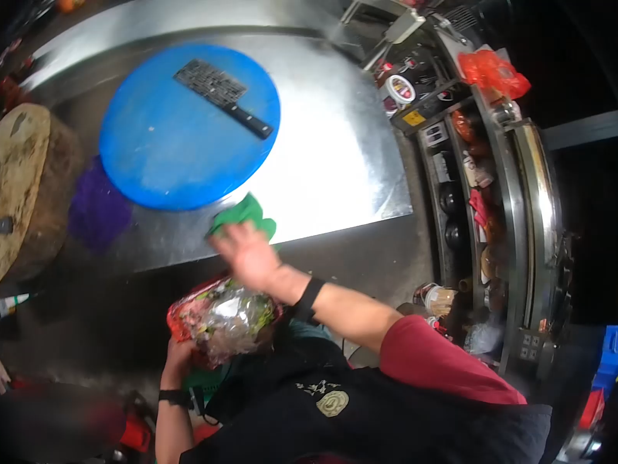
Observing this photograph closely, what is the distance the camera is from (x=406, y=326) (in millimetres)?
297

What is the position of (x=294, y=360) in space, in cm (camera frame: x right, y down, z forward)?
(-3.3, 29.4, 49.0)

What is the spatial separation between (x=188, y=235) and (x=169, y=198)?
0.085m

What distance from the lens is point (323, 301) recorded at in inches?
14.74

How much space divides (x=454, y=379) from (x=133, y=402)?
1537 mm

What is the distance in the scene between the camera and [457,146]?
1.262 m

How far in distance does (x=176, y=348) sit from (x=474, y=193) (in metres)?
1.686

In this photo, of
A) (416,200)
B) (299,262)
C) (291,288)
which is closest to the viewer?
(291,288)

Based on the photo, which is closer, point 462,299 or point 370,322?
point 370,322

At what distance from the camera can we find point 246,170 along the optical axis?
448mm

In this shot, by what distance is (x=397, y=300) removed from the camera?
5.242 feet

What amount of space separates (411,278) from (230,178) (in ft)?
5.214

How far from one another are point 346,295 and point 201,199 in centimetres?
32.0

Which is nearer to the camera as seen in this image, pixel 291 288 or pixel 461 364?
pixel 461 364

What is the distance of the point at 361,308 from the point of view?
1.177ft

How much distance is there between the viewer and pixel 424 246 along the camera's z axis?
171.9 cm

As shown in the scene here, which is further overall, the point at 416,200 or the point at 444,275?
the point at 416,200

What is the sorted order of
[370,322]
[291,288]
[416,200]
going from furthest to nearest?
[416,200] → [291,288] → [370,322]

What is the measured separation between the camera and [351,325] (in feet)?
1.151

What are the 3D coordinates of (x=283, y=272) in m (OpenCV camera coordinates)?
(-0.045, 0.071, 0.408)

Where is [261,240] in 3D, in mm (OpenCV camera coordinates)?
(-88, 16, 432)

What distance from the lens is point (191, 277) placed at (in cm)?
157.2

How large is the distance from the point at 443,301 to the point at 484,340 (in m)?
0.465
